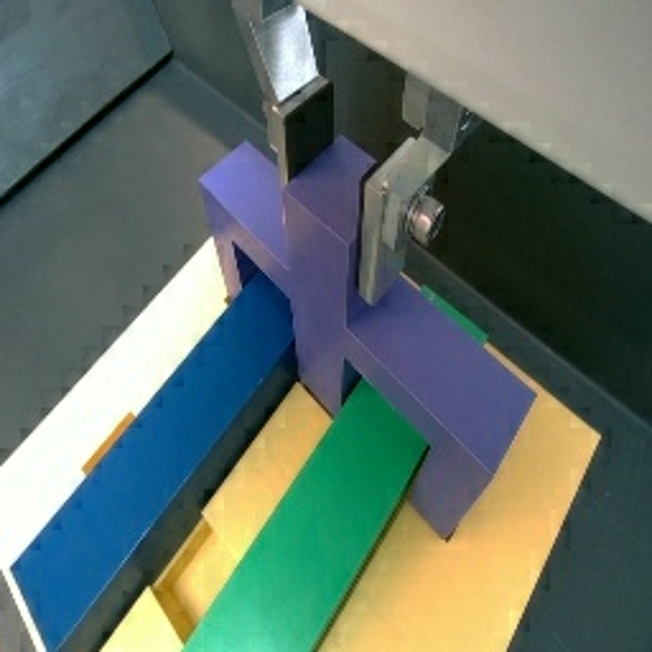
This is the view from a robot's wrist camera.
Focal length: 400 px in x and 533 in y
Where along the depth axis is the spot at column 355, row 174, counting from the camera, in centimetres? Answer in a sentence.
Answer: The depth of the spot at column 355, row 174 is 14.4cm.
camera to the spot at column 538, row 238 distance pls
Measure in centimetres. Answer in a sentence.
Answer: The spot at column 538, row 238 sits 23.3cm from the camera.
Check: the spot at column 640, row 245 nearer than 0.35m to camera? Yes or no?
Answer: Yes.
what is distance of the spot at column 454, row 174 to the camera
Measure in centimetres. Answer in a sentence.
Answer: The distance from the camera to the spot at column 454, row 174 is 25.2cm.
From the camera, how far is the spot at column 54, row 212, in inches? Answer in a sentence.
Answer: The spot at column 54, row 212 appears at a camera distance of 14.2in.
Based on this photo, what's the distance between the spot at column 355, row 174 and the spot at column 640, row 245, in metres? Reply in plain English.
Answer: Straight-line distance, the spot at column 355, row 174 to the spot at column 640, row 245: 0.157m.
